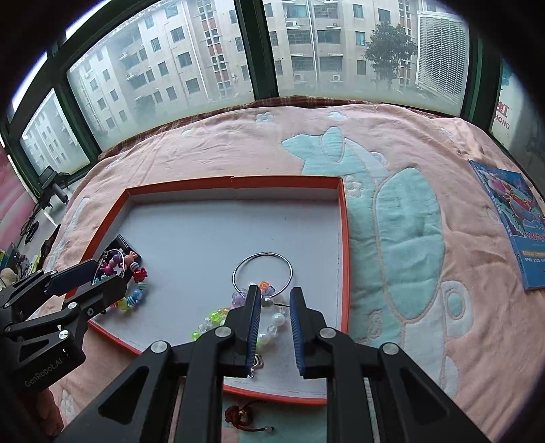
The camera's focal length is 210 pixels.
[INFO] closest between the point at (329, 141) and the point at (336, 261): point at (336, 261)
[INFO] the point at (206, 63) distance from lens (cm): 35.0
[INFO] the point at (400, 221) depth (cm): 18.7
